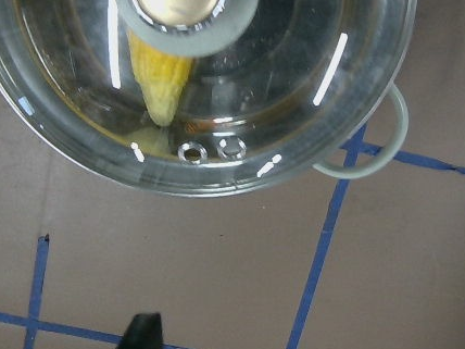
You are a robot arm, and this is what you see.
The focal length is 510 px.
horizontal and vertical gripper correction for the corn ... 8.1 centimetres left; 8.0 centimetres up
the lid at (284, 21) sideways distance from gripper ... 0.6 centimetres left
fingers to the corn forward along the gripper's pointing direction ... 16.2 centimetres
jaw tips to the lid forward along the gripper's pointing direction ... 23.0 centimetres
the lid vertical misalignment, end effector frame ... 12.1 centimetres up
